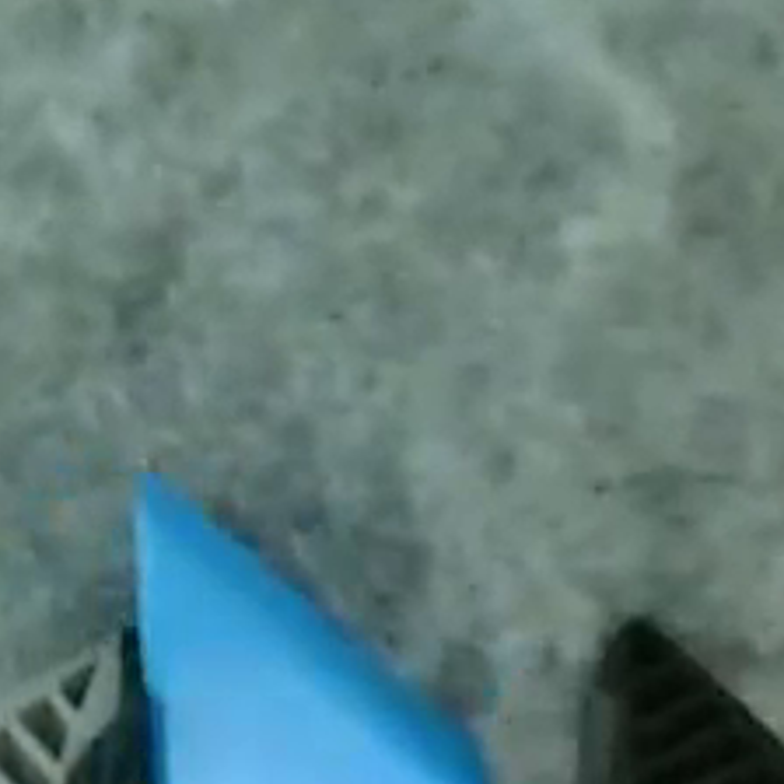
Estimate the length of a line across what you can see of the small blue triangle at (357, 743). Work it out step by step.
True span ≈ 2.4 cm
Edge pixels: (156, 756), (474, 736)
Apparent span = √((474 - 156)² + (756 - 736)²) = 319 px
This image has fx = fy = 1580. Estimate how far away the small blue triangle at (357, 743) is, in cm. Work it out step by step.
Distance = focal length × true span / apparent span = 1580 × 2.4 / 319 = 11.9 cm
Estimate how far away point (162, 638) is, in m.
0.112
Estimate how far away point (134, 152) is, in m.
0.104
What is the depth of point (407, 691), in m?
0.119
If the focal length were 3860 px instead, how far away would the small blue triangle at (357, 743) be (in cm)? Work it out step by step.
Distance = focal length × true span / apparent span = 3860 × 2.4 / 319 = 29.0 cm
